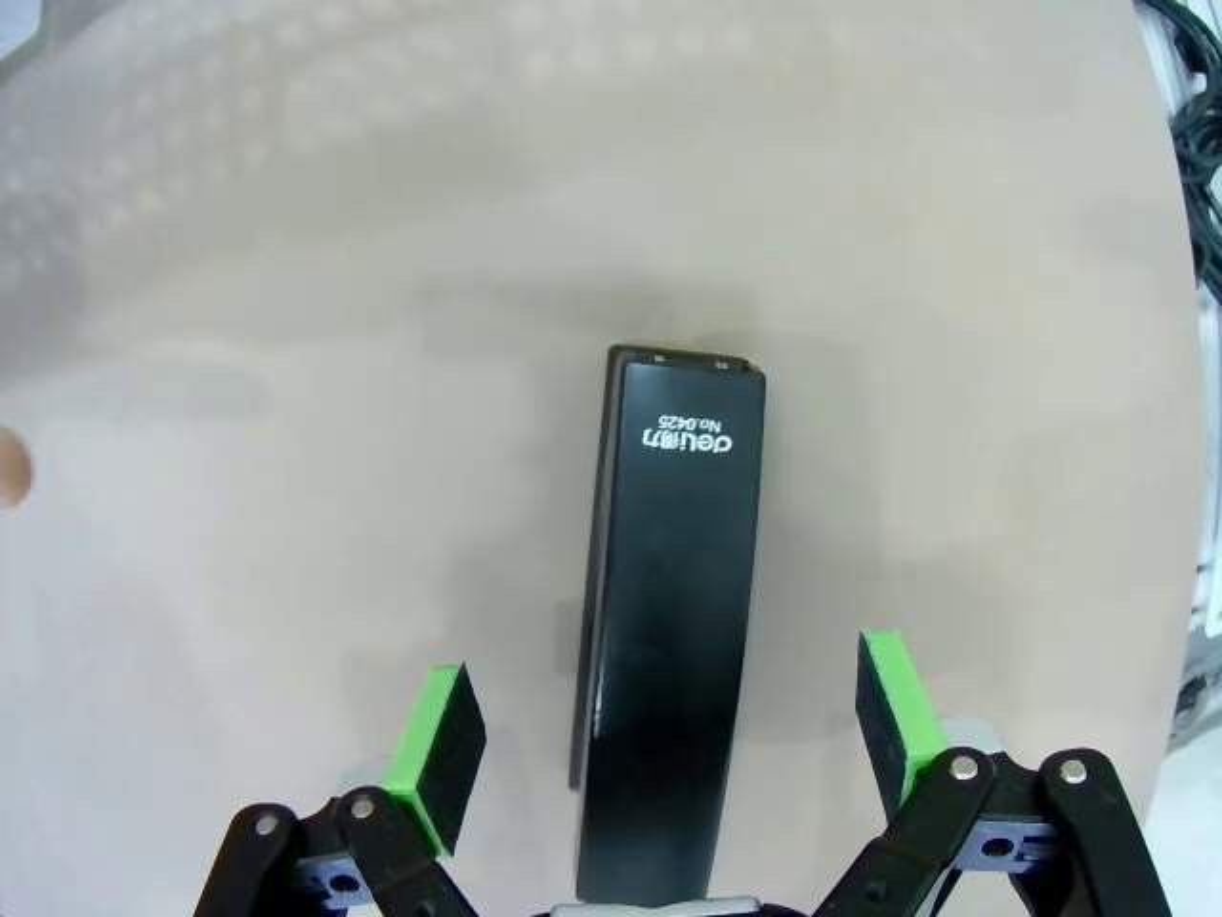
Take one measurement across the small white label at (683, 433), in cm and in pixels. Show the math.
True span ~ 1.5 cm
Edges: (644, 430), (728, 437)
Span in the image = sqrt((728 - 644)**2 + (437 - 430)**2) = 84 px
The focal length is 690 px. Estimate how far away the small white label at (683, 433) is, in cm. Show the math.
Depth = focal length * true span / span in the image = 690 * 1.5 / 84 = 12.3 cm
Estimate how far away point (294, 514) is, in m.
0.17
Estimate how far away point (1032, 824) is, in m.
0.08
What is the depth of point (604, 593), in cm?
13.0
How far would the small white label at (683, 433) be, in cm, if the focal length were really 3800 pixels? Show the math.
Depth = focal length * true span / span in the image = 3800 * 1.5 / 84 = 67.9 cm
